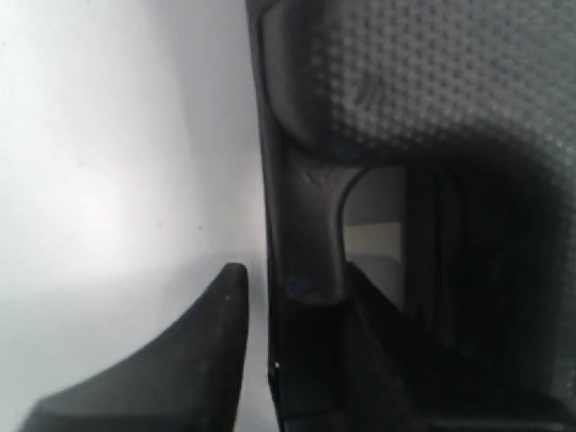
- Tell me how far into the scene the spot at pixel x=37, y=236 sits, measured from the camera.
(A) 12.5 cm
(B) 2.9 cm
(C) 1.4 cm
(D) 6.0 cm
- A
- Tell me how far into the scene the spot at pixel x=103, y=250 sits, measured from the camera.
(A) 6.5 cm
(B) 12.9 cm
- B
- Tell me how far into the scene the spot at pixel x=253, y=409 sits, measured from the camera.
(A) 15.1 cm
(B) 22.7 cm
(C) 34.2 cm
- A
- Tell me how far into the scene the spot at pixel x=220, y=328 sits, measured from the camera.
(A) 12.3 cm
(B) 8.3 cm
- B
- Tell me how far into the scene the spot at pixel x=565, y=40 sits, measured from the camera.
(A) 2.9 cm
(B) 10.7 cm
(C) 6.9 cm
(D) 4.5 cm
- C
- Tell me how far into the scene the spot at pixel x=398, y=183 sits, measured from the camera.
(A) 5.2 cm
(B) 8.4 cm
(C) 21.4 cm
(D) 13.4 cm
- D
